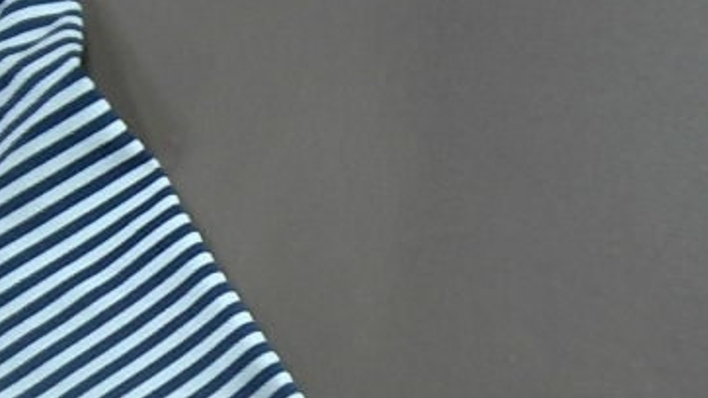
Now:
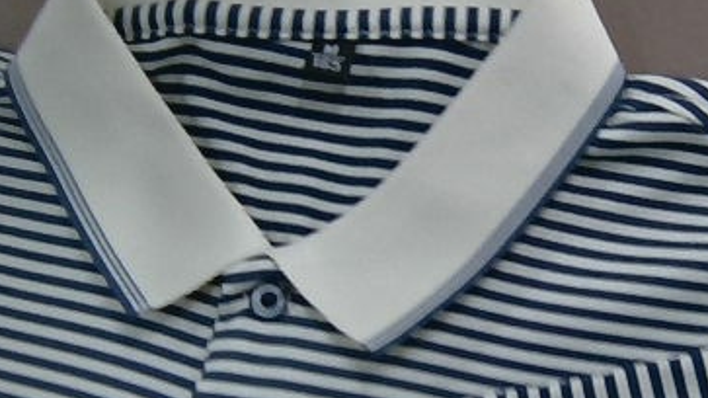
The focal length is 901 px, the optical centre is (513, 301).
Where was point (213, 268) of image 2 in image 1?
out of view
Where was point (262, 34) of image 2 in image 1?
out of view
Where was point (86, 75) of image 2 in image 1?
out of view
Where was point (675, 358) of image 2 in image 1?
out of view
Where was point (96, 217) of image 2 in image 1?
out of view
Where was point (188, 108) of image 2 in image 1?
out of view
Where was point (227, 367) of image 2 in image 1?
out of view
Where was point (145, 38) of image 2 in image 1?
out of view
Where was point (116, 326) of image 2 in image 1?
out of view
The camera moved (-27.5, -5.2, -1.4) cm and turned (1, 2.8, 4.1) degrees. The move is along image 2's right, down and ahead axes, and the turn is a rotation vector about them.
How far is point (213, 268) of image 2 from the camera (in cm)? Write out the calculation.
Match in image 1: out of view, so can't triangulate
Depth ~ 26.7 cm
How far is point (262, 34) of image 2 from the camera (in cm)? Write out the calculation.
Match in image 1: out of view, so can't triangulate
Depth ~ 28.0 cm
